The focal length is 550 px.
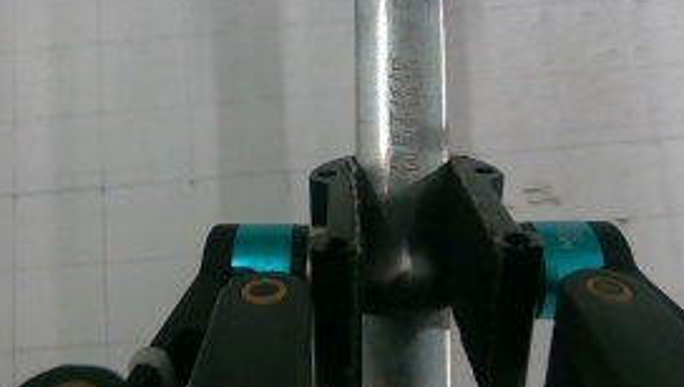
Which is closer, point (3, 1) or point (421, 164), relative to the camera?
point (421, 164)

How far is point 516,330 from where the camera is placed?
0.244 ft

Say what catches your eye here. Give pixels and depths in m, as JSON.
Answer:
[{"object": "rod", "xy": [398, 109], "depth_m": 0.095}]

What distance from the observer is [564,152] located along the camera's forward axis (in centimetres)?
13.9

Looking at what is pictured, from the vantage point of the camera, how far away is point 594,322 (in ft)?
0.20

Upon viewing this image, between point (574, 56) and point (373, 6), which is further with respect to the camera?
point (574, 56)

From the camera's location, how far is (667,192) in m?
0.14

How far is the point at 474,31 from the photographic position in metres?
0.14

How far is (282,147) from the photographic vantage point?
0.14 m

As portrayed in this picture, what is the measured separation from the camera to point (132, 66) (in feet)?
0.48

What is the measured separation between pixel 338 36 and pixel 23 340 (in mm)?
111

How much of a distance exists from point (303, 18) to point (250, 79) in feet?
0.07

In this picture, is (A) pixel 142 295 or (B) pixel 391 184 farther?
(A) pixel 142 295

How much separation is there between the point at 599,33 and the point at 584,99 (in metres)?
0.02

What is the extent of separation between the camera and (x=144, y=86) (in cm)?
14.4

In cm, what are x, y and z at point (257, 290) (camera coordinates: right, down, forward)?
(-1.0, 1.2, 6.7)

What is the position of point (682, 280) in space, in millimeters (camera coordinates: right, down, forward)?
(84, 21, 134)

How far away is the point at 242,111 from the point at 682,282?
11.9 centimetres
